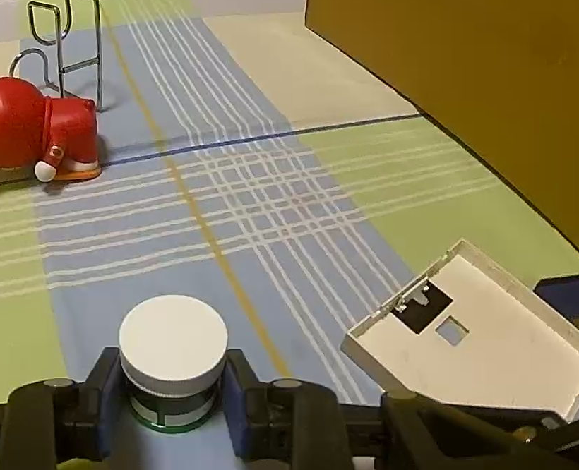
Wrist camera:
The image puts the surface at 128,145 at a depth of 25.9 cm.
Out of the surface at 34,80 and the surface at 263,315, closest to the camera is the surface at 263,315.
In the real scene, the surface at 128,145 and the surface at 135,313 are separated by 14.2 cm, point to point.
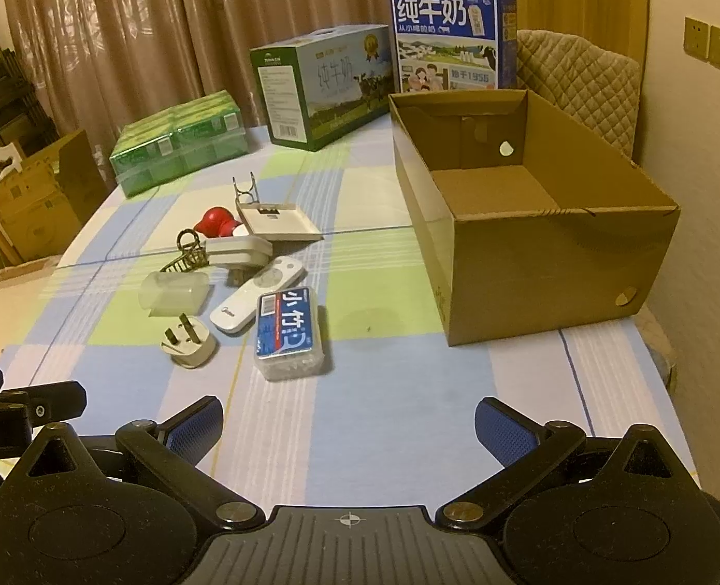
The image puts the surface at 299,365 at a depth of 31.4 cm.
Out of the surface at 292,32 and the surface at 140,196, closest to the camera is the surface at 140,196.
In the real scene, the surface at 68,53 and the surface at 140,196 are separated by 145.5 cm, point to point.
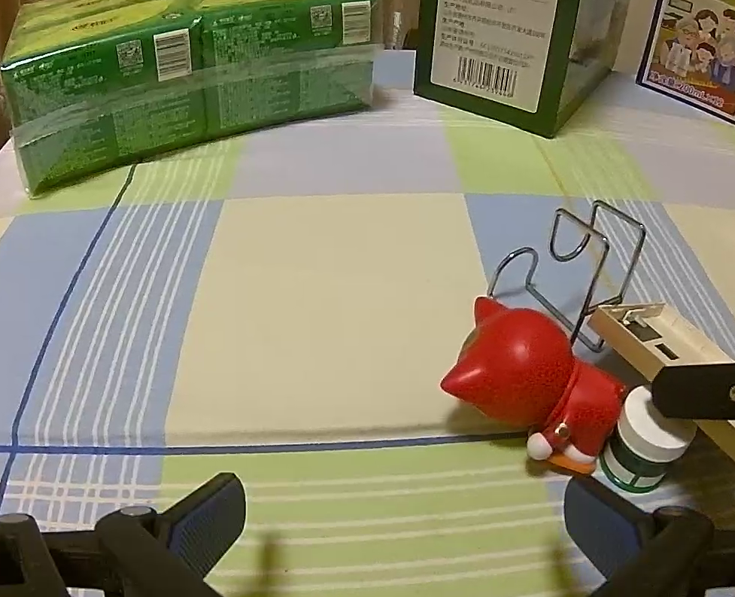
The image puts the surface at 581,112 at a depth of 45.8 cm.
Out of the surface at 91,103 and the surface at 545,325, closest to the camera is the surface at 545,325.
In the real scene, the surface at 38,6 and the surface at 91,103 are separated by 20.1 cm, point to point.
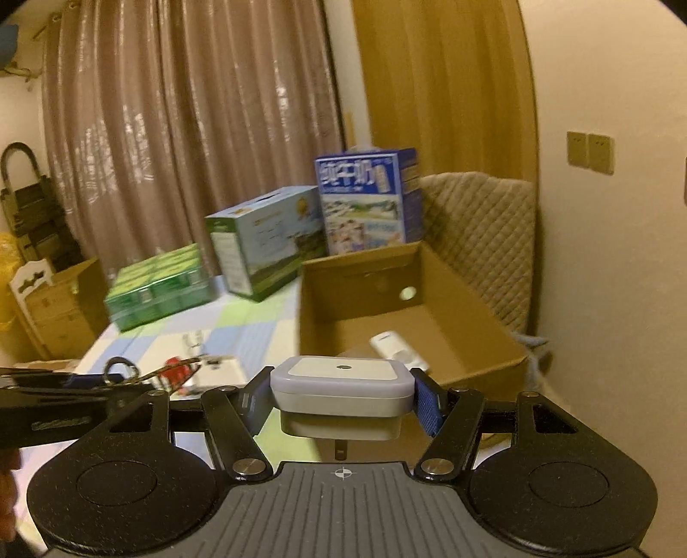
The image puts the surface at 160,153 at a depth of 139.7 cm.
Out of the surface at 82,272 and the surface at 562,180, closest to the camera is the surface at 562,180.
In the real scene, the surface at 484,44 and the surface at 388,36 are separated by 26.6 cm, point to point.
